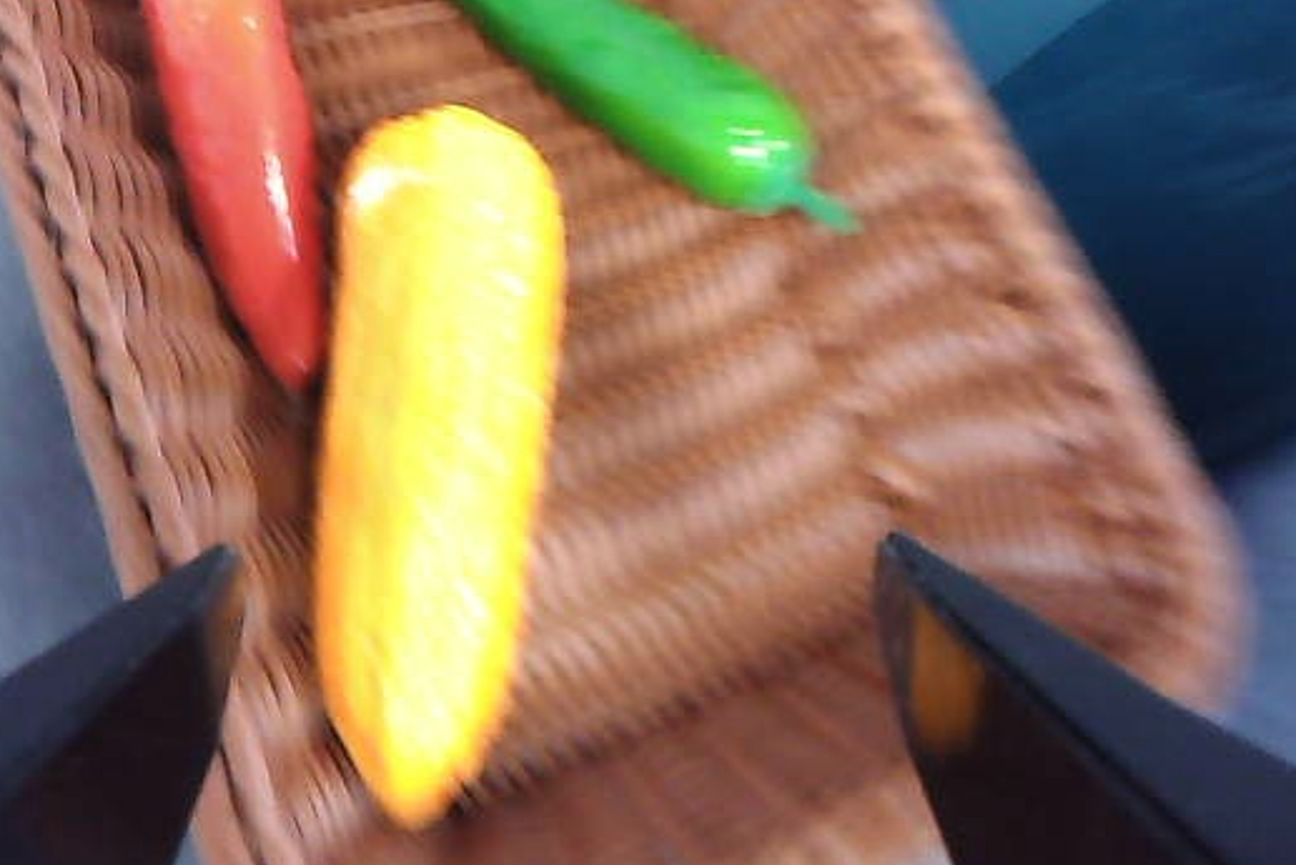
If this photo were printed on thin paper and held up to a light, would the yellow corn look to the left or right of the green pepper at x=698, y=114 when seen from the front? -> left
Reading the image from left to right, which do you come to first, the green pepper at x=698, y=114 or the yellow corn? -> the yellow corn
